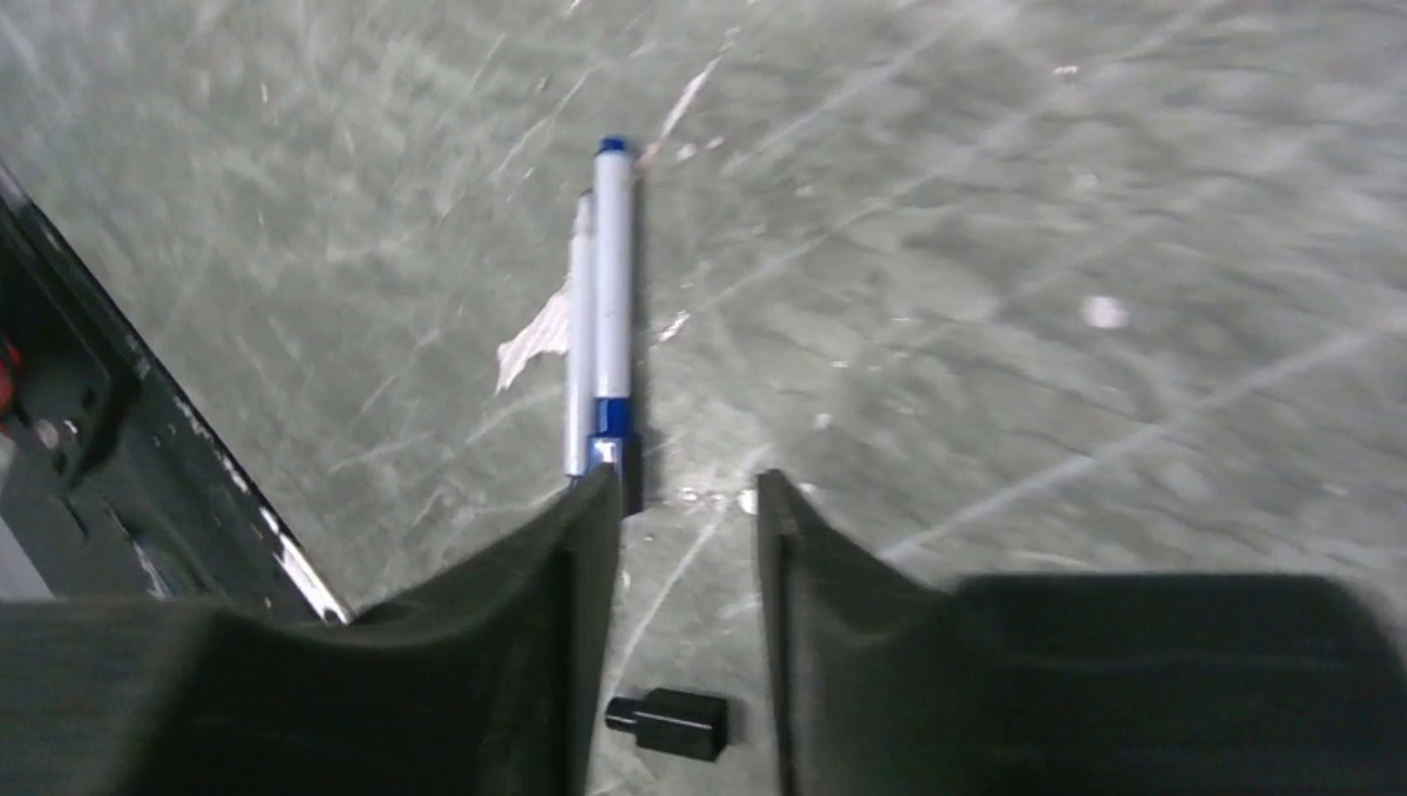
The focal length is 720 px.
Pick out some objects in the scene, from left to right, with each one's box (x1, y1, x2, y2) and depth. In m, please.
1. white pen: [564, 191, 596, 479]; 0.202 m
2. blue and white marker: [589, 136, 639, 484]; 0.196 m
3. black plastic part: [604, 688, 728, 761]; 0.192 m

